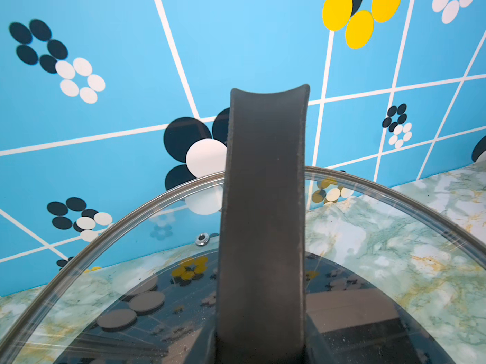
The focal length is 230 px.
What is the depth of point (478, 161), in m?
0.428
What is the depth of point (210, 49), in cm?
23.4
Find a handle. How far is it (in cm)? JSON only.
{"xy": [265, 215], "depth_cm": 9.6}
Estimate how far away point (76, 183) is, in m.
0.272
